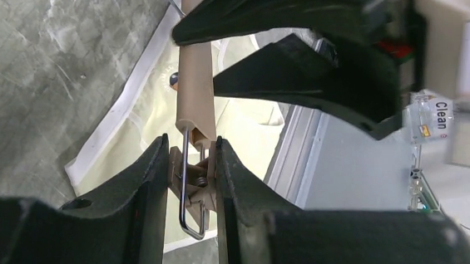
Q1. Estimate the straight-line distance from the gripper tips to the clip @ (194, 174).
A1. 14 mm

